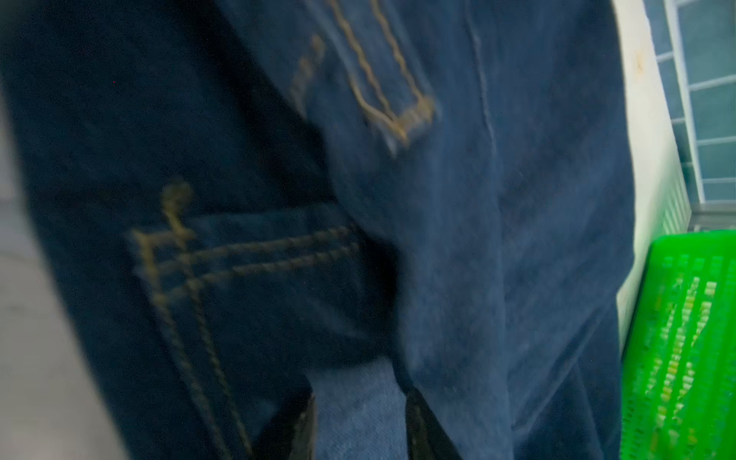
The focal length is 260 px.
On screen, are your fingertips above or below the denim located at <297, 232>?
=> Below.
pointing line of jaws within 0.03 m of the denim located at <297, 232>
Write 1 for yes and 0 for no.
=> 0
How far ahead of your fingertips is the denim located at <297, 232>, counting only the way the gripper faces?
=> 1.3 cm.
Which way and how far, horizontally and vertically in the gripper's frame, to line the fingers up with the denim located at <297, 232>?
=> 1.8 cm left, then 5.5 cm up.
